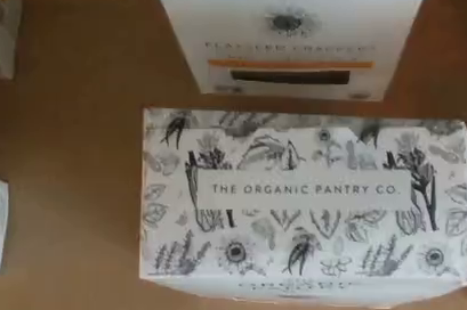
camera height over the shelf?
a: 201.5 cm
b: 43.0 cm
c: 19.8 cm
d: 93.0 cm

b

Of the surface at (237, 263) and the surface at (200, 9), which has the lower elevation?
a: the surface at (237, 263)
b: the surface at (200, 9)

b

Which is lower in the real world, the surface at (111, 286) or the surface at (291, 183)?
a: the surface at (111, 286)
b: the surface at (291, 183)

a

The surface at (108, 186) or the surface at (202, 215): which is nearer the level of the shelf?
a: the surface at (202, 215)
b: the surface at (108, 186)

b

